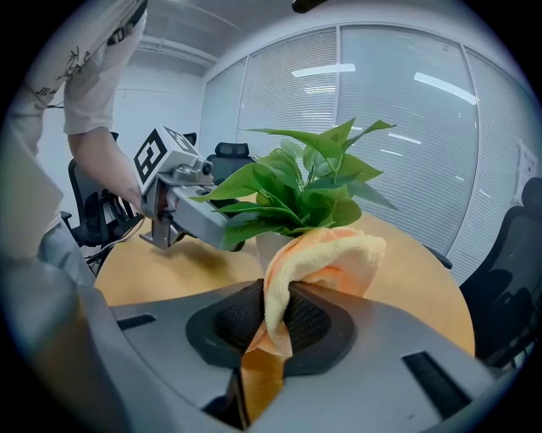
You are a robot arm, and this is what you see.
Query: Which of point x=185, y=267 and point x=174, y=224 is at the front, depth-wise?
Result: Should be point x=174, y=224.
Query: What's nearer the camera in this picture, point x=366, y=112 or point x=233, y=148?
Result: Closer: point x=366, y=112
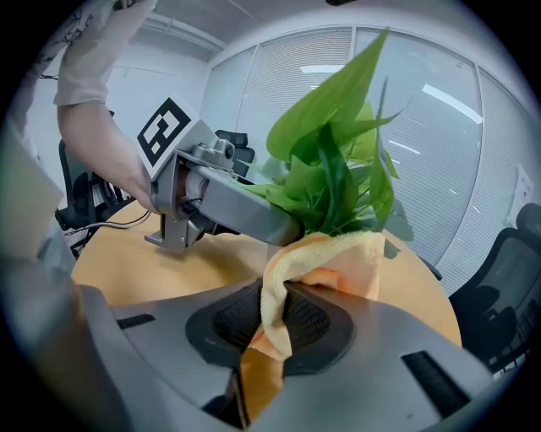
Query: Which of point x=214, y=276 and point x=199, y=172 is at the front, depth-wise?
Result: Should be point x=199, y=172.
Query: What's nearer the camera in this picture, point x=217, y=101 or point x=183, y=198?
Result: Closer: point x=183, y=198
